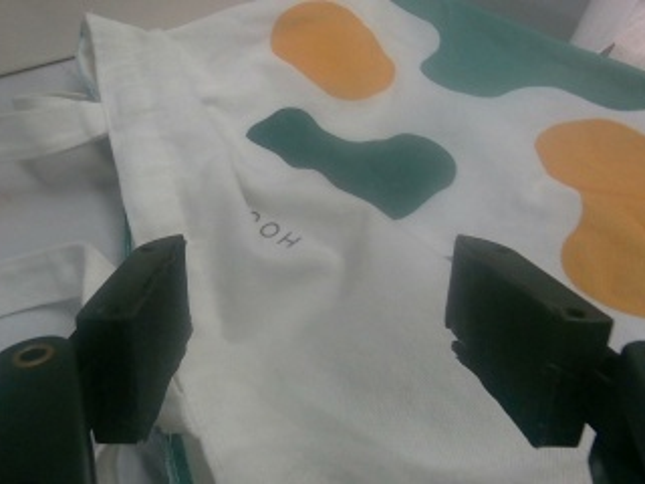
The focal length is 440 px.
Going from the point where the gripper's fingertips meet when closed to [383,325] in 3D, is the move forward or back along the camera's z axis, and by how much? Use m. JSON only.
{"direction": "forward", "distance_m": 0.043}

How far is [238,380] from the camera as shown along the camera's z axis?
156mm

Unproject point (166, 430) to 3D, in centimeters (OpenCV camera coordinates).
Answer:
(-4.6, 5.6, 12.6)

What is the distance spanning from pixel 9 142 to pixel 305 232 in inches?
6.10

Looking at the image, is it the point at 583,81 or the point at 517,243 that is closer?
the point at 517,243

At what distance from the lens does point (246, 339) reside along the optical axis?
171 mm

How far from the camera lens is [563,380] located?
2.89 inches

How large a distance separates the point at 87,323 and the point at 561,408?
7.7cm

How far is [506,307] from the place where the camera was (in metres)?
0.08

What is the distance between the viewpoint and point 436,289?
157mm

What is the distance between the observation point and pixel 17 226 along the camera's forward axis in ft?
0.69

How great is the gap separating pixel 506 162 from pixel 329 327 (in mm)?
154

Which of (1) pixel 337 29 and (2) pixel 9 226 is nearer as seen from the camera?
(2) pixel 9 226

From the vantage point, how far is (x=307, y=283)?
6.94 inches

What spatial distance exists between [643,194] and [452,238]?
3.83 inches

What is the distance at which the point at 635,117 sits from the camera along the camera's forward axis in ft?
0.85

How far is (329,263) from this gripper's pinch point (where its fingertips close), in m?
0.07

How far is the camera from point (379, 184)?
0.812 feet

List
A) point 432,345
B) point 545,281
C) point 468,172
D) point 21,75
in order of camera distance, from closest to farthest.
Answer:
point 545,281, point 432,345, point 468,172, point 21,75

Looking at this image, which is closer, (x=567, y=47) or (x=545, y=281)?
(x=545, y=281)

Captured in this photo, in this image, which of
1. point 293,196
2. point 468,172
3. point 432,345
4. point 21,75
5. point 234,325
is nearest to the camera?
point 432,345

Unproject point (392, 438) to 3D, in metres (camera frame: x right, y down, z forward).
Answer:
(0.021, 0.060, 0.137)

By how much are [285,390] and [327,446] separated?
2.9cm

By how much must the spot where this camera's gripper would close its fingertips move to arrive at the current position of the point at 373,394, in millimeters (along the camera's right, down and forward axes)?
(19, 44, 34)

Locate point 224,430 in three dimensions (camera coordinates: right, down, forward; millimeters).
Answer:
(-28, 54, 123)

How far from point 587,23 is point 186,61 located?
1.72 meters

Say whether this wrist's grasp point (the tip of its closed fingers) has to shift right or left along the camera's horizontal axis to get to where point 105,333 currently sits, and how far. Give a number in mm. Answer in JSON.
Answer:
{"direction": "left", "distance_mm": 31}
